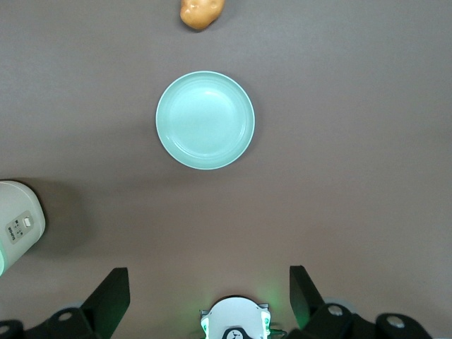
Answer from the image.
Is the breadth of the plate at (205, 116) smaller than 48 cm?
Yes

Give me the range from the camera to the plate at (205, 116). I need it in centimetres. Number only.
56.0

